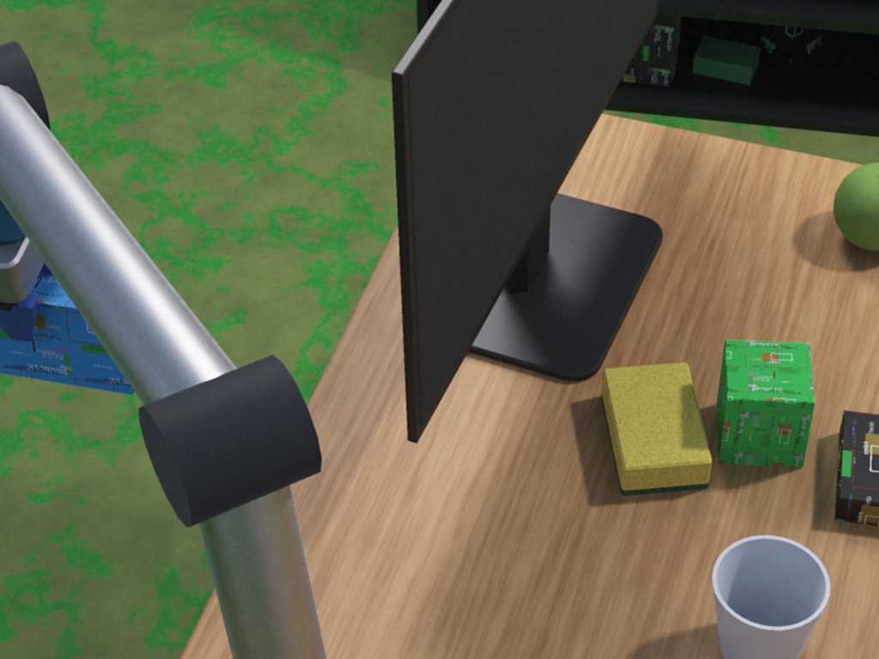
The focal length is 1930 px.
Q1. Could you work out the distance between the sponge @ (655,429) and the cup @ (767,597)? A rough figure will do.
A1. Measured in 3D, the distance from the sponge @ (655,429) to the cup @ (767,597) is 18 centimeters.

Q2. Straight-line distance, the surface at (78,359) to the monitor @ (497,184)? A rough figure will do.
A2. As the crow flies, the surface at (78,359) to the monitor @ (497,184) is 39 centimeters.

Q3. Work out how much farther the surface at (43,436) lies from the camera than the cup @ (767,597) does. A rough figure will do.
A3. Measured from the camera, the surface at (43,436) sits behind the cup @ (767,597) by 101 centimeters.

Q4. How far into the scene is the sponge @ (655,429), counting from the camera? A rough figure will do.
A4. The sponge @ (655,429) sits 161 centimeters from the camera.

